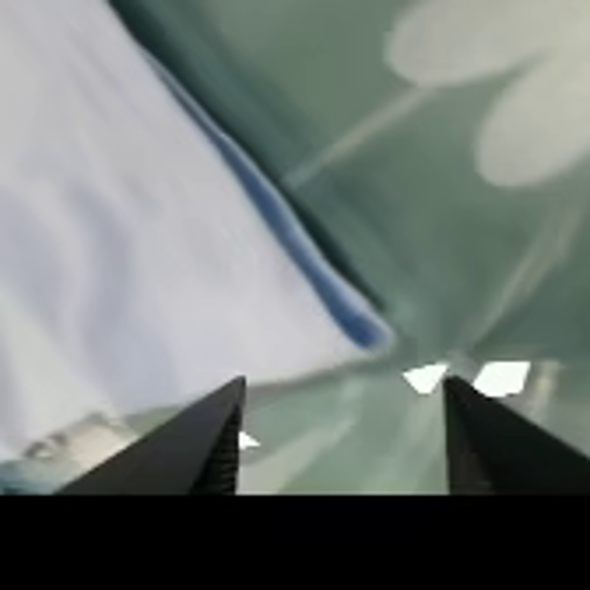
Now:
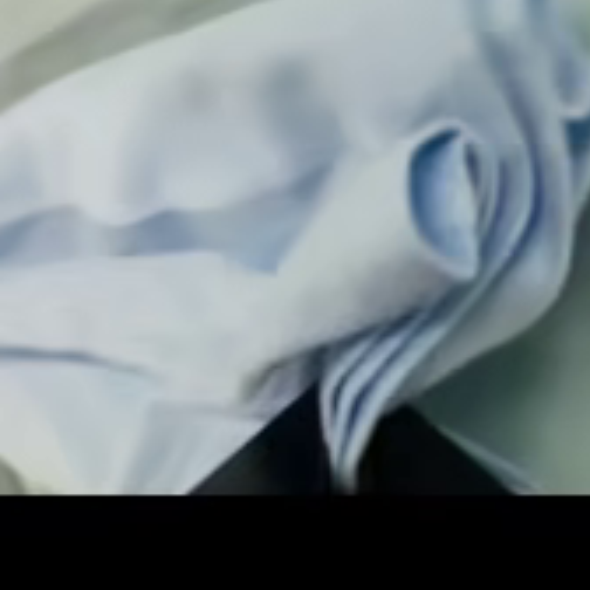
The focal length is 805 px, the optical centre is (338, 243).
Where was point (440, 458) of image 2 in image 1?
on the gripper
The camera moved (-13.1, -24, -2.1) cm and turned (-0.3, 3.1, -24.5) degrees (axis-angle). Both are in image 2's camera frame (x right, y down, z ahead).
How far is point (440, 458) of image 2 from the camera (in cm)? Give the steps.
In image 1: it moves with the camera, so can't triangulate
Depth by eye ~ 14.5 cm
